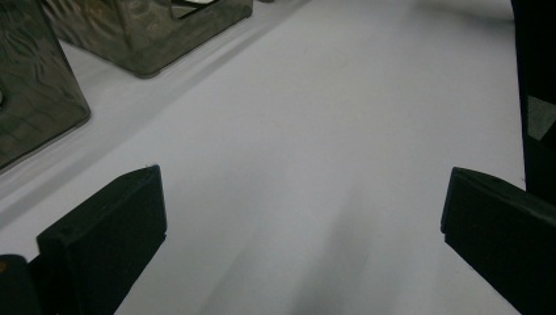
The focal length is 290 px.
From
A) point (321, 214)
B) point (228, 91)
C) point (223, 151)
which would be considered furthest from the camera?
point (228, 91)

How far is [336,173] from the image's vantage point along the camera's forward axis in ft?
0.584

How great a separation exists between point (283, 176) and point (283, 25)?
7.40 inches

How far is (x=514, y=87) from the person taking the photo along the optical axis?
10.45 inches

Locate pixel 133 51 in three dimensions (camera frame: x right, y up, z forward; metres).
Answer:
(-0.100, 0.073, 0.196)

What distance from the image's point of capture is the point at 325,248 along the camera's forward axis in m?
0.147

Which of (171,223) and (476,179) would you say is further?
(171,223)

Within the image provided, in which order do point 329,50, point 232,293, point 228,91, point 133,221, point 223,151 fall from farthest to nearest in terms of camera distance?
1. point 329,50
2. point 228,91
3. point 223,151
4. point 232,293
5. point 133,221

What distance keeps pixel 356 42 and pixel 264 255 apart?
0.767 ft

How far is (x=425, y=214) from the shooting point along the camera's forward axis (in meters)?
0.167

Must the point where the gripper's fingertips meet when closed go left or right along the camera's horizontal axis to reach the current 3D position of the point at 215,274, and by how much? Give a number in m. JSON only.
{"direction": "left", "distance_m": 0.039}

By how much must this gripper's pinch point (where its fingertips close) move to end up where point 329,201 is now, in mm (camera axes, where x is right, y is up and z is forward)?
(20, -18, 52)

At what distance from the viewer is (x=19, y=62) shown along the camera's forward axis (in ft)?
0.442

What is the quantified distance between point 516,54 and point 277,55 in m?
0.265

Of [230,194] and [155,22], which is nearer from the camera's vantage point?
[230,194]

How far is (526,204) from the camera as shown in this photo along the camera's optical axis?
2.49 inches

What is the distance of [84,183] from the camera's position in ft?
0.506

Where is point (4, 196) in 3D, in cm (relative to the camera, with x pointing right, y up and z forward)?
(-14.0, -2.0, 14.4)

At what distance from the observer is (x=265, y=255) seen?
14.1 cm

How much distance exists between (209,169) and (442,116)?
18.6cm

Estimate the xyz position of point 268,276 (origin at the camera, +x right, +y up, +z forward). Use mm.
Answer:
(-5, -56, 135)

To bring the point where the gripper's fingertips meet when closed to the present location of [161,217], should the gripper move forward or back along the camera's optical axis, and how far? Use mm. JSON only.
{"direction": "back", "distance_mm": 31}

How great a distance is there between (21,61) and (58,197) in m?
0.069

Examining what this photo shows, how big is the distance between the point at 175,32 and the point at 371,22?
21.7cm

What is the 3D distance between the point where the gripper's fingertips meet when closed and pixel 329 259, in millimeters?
56

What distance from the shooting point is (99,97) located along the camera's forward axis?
0.644ft

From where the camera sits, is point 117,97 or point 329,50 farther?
point 329,50
